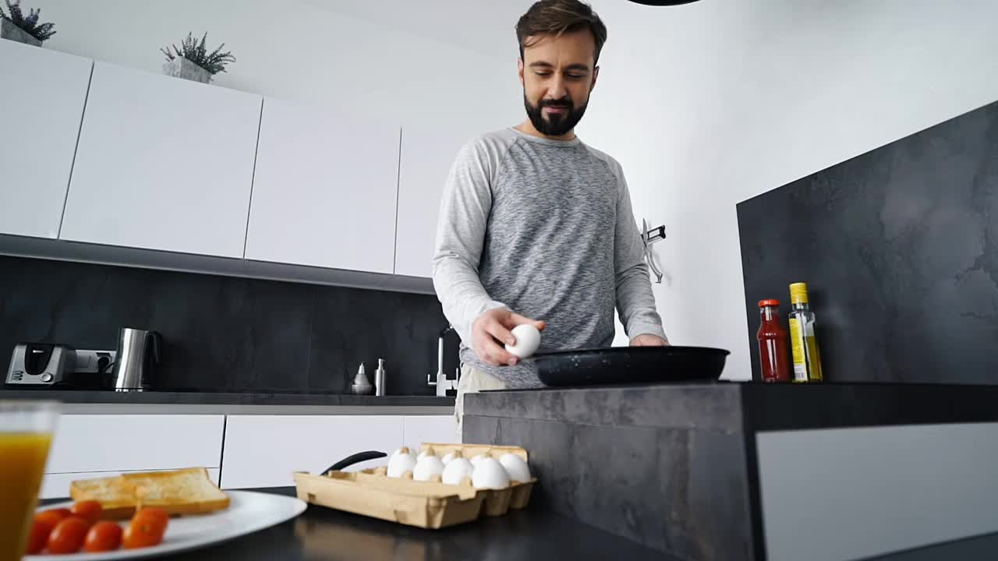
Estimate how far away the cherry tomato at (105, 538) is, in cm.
37.7
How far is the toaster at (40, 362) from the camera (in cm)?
189.3
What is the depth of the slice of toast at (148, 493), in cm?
50.8
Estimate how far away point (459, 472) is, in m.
0.601
